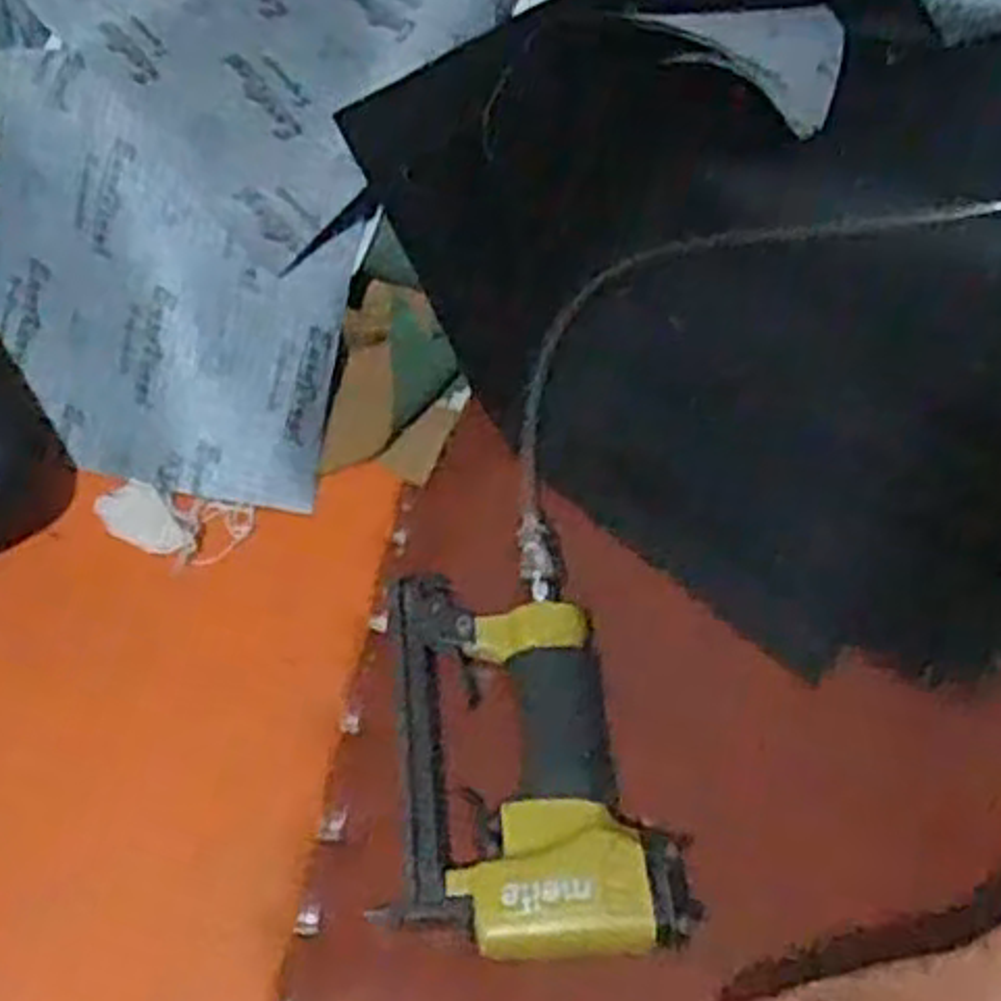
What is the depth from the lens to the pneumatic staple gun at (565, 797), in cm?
62.2
